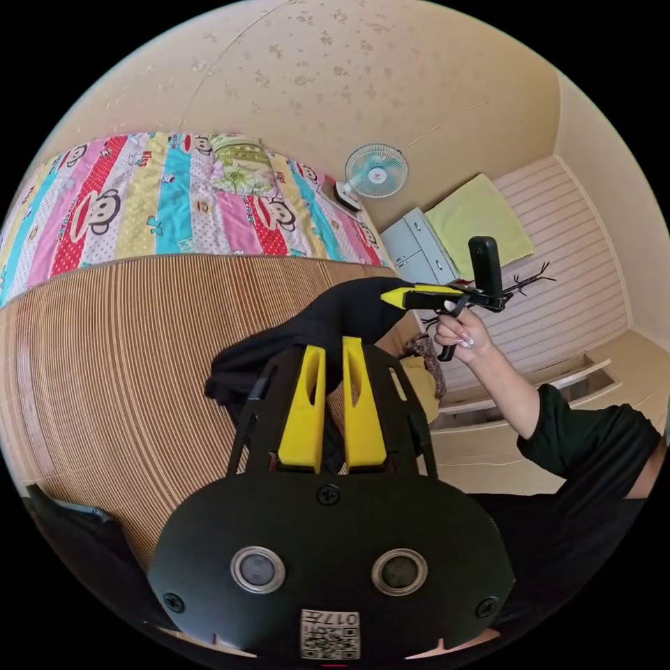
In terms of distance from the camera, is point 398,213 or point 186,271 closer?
point 186,271

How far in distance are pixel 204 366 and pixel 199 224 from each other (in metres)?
0.407

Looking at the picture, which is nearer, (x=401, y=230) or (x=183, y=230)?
(x=183, y=230)

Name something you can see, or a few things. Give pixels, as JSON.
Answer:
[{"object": "ribbed bamboo mat", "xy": [139, 348]}, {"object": "black long pants", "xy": [335, 317]}]

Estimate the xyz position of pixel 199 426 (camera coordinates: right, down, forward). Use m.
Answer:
(-0.264, 0.162, 0.301)

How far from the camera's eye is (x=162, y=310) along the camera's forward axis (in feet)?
1.017

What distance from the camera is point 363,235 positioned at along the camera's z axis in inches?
40.70

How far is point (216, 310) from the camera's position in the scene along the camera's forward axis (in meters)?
0.398

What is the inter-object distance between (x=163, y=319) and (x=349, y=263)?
730mm

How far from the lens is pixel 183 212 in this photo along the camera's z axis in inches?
15.12

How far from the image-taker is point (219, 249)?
441 millimetres

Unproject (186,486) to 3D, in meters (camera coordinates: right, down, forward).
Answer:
(-0.277, 0.265, 0.234)

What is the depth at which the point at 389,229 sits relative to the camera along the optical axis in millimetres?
1908

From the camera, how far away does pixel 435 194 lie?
152.7 centimetres

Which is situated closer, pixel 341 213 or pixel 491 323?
pixel 341 213

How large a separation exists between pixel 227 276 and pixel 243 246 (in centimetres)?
12.8

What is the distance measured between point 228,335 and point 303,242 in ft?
1.535

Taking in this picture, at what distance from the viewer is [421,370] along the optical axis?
76.9cm
